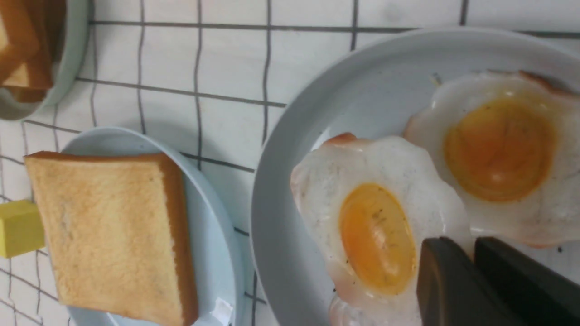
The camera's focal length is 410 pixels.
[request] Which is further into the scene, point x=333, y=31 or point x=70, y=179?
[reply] point x=70, y=179
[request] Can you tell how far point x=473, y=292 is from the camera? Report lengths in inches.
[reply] 3.4 inches
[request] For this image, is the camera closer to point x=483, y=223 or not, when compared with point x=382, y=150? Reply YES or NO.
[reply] NO
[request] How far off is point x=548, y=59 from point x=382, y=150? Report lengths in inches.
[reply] 2.9 inches
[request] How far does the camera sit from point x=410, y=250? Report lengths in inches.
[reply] 5.1 inches
